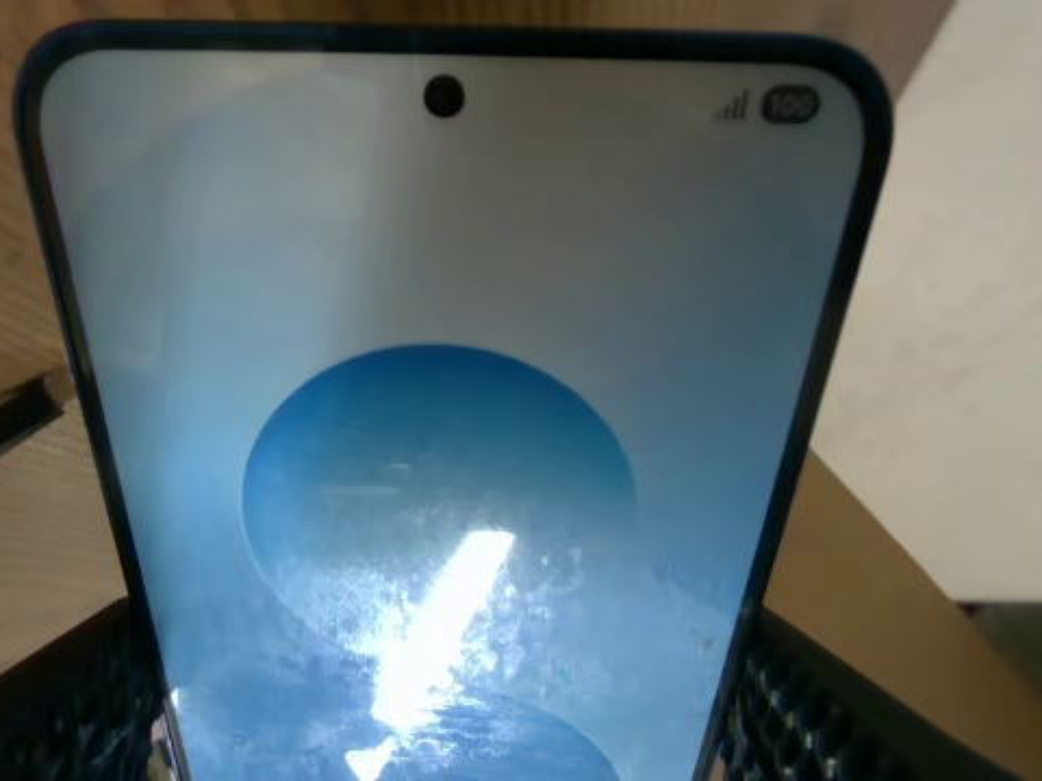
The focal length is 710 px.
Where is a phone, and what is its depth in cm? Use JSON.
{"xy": [454, 257], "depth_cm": 6.7}
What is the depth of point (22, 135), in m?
0.064
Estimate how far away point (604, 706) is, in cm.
9.0
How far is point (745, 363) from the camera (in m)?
0.070
